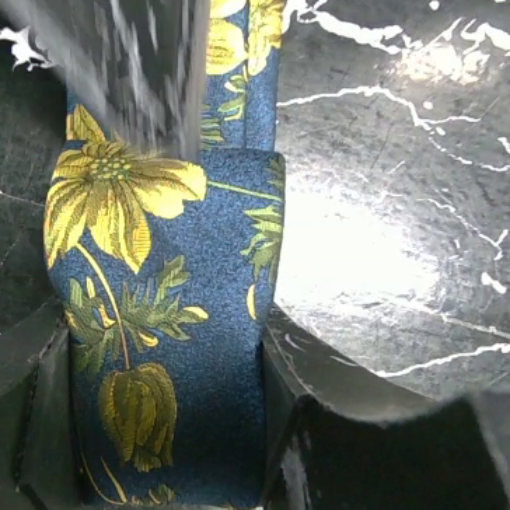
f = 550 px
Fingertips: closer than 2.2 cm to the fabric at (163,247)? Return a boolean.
False
